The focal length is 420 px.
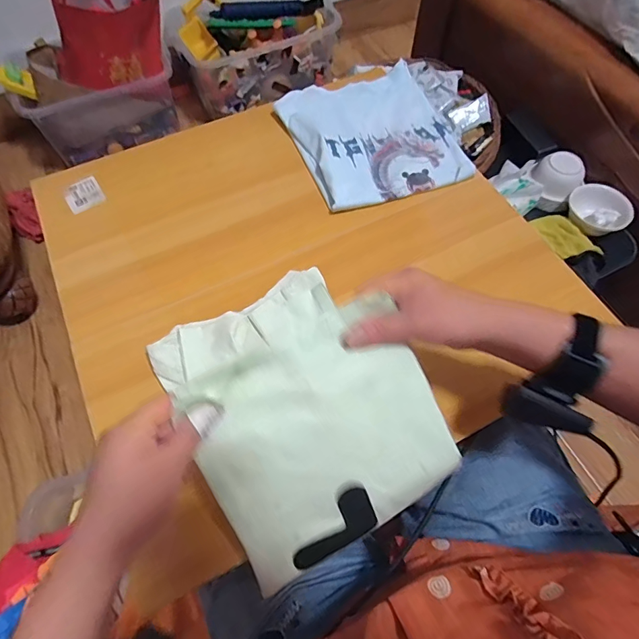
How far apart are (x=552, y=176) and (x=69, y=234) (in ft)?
2.761

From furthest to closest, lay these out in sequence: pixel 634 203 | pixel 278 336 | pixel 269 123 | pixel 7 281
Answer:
pixel 7 281, pixel 634 203, pixel 269 123, pixel 278 336

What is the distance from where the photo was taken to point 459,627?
303 millimetres

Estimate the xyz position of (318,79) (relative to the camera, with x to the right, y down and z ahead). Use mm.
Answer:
(-2, -810, 1420)

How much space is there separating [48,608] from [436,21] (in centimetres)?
129.0

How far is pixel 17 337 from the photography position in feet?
3.485

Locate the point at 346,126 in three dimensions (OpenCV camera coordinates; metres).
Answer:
(0.042, -0.299, 0.650)

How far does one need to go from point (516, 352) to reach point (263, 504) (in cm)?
24.9

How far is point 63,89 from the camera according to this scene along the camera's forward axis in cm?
111.9

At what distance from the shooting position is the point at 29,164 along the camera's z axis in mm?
1370

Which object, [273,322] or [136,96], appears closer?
[273,322]

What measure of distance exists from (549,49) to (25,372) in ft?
4.458

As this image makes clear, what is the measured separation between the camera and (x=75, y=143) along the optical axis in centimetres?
125.6

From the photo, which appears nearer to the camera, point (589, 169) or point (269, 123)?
point (269, 123)

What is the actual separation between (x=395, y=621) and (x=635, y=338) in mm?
292

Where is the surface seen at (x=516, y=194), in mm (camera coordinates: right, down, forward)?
(371, -234, 790)

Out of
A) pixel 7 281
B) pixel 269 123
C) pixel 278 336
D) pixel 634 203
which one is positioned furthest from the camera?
pixel 7 281

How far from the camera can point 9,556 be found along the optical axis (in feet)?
1.915

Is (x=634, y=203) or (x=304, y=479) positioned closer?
(x=304, y=479)

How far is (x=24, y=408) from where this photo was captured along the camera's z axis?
0.978 m

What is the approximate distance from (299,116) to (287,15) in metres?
0.952

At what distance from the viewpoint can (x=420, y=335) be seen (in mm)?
353

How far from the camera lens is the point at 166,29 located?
128.8 centimetres
